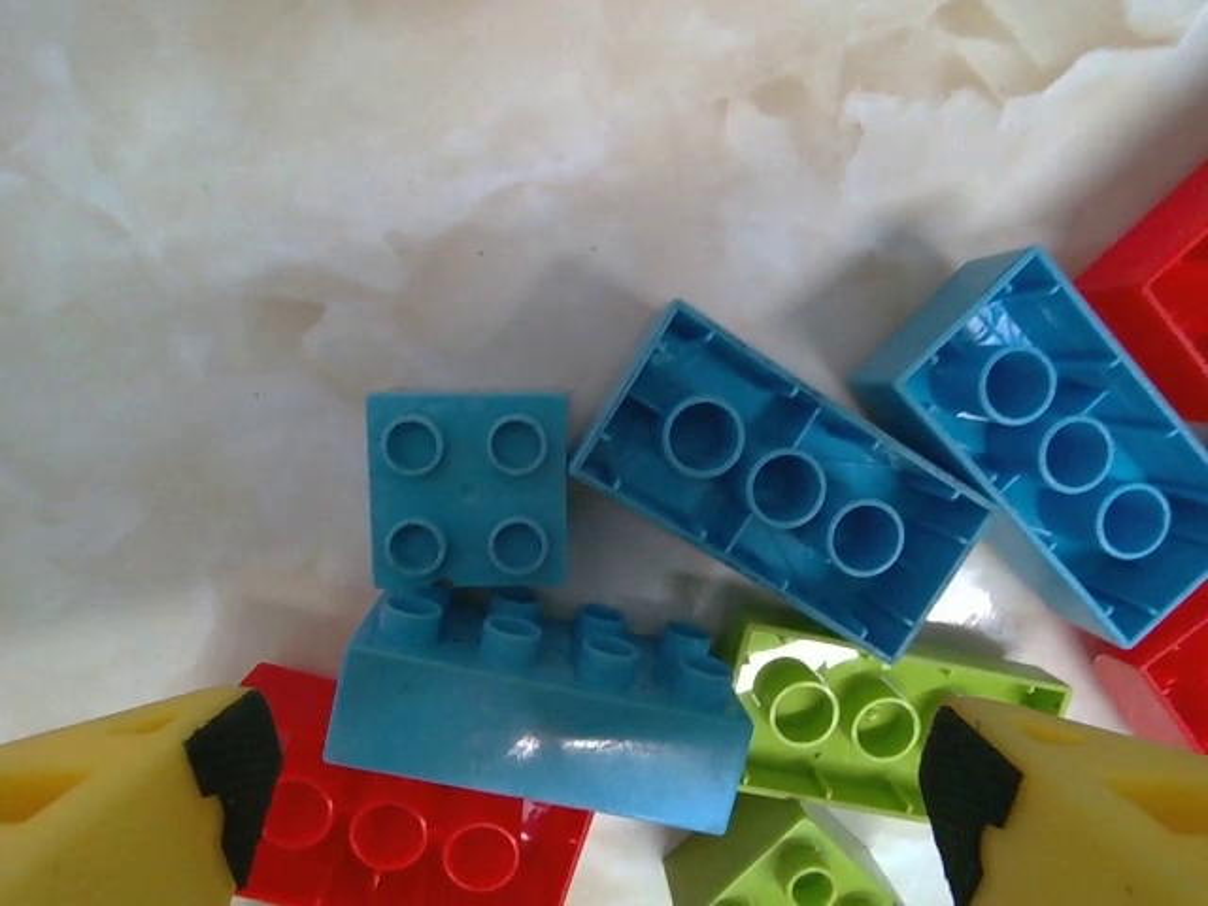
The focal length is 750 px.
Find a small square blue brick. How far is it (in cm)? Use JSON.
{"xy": [469, 495], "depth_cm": 11.8}
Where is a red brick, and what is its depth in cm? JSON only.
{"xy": [406, 831], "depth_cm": 12.6}
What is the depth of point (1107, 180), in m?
0.138
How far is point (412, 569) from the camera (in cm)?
11.7
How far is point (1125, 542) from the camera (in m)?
0.127
